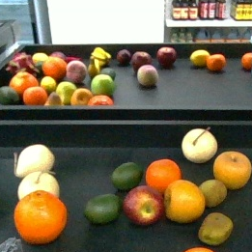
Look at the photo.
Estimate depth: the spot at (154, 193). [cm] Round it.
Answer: About 75 cm.
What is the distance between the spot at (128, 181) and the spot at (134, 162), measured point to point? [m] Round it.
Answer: I get 0.12 m.
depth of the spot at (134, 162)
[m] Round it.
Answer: The depth is 0.97 m.
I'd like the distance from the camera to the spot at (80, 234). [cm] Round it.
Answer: About 73 cm from the camera.
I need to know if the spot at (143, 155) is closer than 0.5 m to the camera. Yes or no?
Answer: No
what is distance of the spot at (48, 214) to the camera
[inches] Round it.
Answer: Estimated at 27 in.
